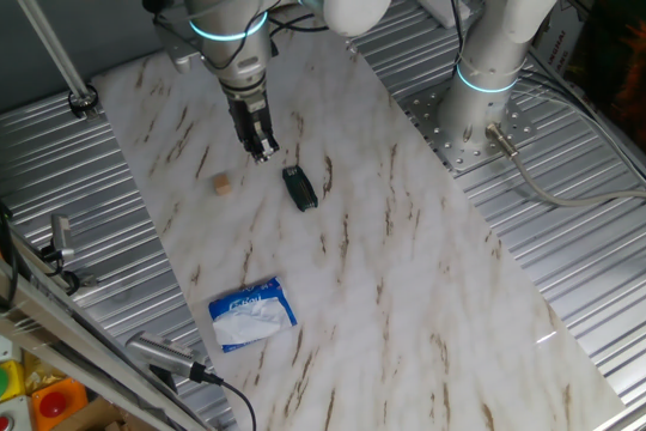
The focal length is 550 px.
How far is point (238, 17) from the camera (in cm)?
67.6
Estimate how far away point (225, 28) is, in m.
0.68
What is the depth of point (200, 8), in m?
0.66
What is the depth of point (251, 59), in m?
0.74
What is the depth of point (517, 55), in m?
1.01
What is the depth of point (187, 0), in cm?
66.7
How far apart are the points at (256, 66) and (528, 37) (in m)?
0.52
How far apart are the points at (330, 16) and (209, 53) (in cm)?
18.6
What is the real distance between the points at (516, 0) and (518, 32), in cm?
8.0
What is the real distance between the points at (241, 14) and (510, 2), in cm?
46.0
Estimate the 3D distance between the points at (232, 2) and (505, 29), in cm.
50.7
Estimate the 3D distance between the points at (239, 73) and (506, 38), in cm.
49.3
